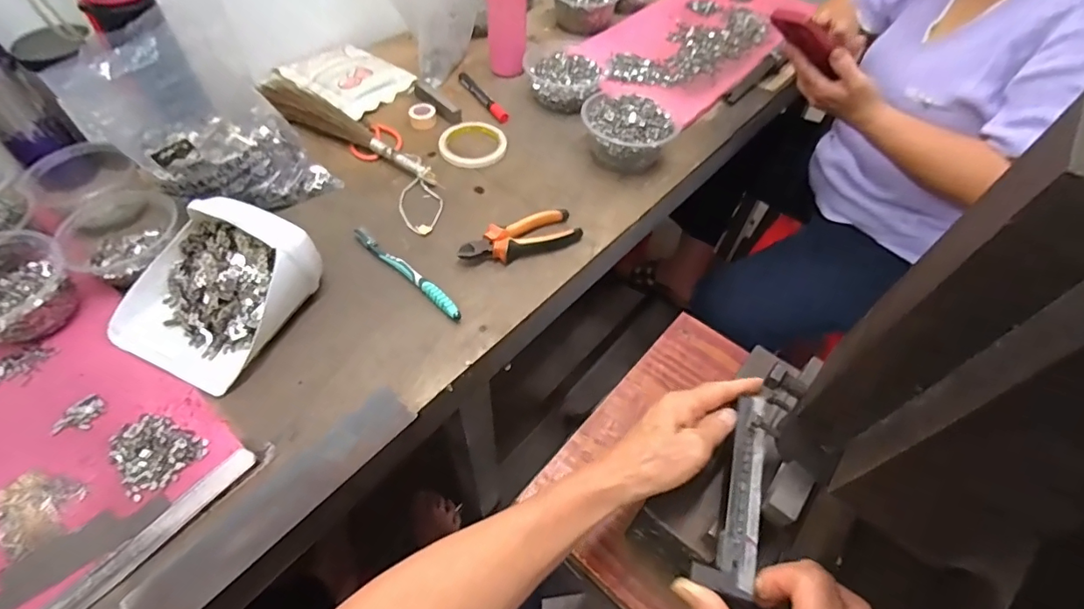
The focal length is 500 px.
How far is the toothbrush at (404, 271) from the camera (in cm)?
57.6
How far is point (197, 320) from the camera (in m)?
0.465
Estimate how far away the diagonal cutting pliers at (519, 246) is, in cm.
60.8
